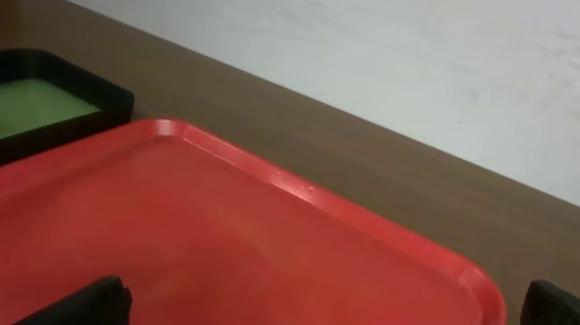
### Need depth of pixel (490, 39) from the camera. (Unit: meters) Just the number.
0.526

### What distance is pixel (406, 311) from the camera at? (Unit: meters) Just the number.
0.327

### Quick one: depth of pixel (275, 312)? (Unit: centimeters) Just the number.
30.4

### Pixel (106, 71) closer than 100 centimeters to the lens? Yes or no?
yes

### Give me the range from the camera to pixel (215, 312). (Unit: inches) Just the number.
11.6

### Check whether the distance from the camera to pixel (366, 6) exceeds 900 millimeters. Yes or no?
no

